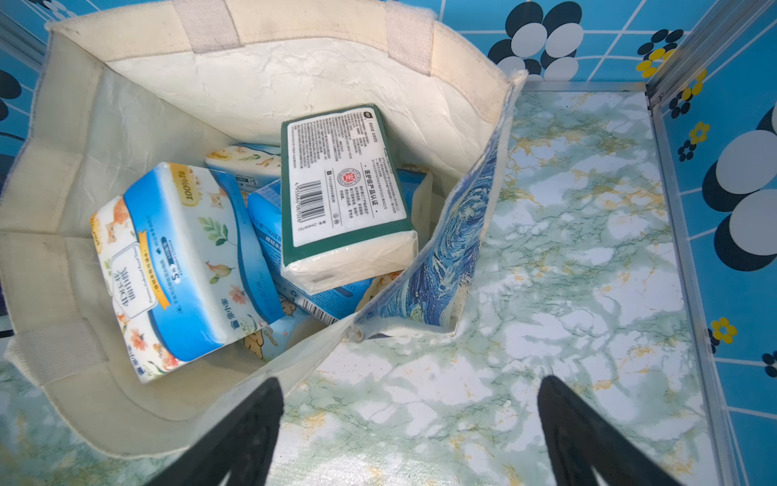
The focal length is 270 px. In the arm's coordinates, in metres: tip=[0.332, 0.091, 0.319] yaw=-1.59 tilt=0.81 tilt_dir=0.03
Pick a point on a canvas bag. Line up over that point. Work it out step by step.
Canvas bag: at (166, 79)
Going straight down, the gripper lands at: (417, 354)
Gap right in the picture ~ -0.207 m
Gap up in the picture ~ 0.209 m
Picture right, in the arm's axes = (cos(yaw), sin(yaw)) = (cos(-1.59), sin(-1.59)) = (-0.019, -1.000)
Picture up, in the arm's axes = (-sin(yaw), cos(yaw)) = (1.000, -0.019)
Move = gap right * picture right + gap up * picture up = -0.207 * (-0.019, -1.000) + 0.209 * (1.000, -0.019) = (0.213, 0.203) m
Target = tip + move = (0.332, 0.091) + (0.213, 0.203) = (0.545, 0.294) m
Length of the move = sqrt(0.213**2 + 0.203**2) = 0.294 m
Lined up already (within 0.02 m)? 0.294 >= 0.02, so no
